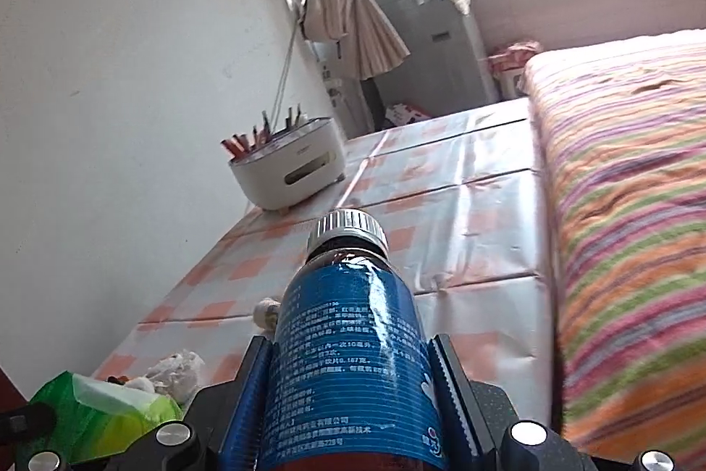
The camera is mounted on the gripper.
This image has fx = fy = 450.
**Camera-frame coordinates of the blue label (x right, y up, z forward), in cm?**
(0.1, -2.9, 8.8)

